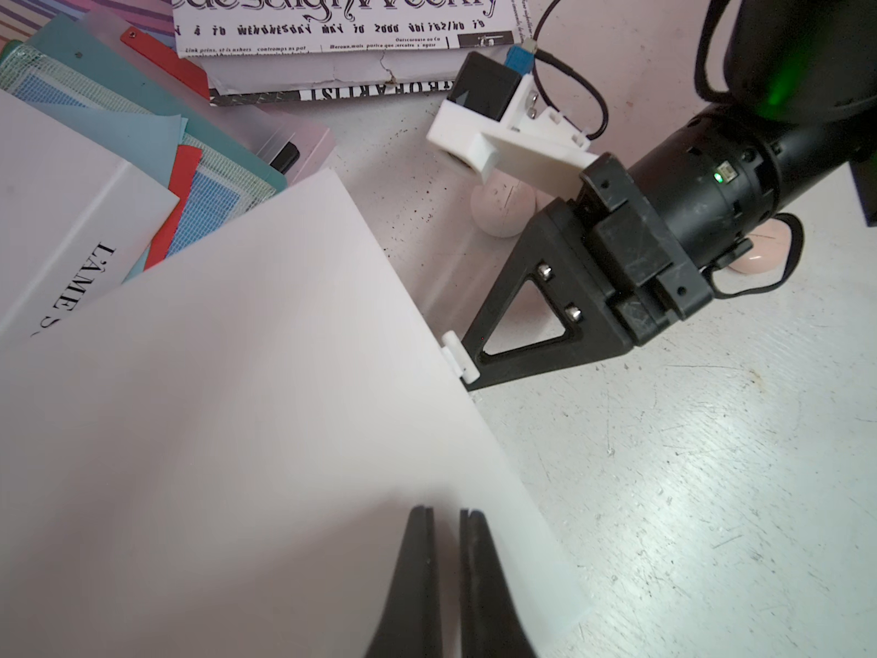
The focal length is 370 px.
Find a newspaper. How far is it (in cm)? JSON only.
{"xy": [215, 26], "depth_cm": 24.5}
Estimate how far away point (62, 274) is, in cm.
20.7
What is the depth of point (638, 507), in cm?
23.2
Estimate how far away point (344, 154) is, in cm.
30.8
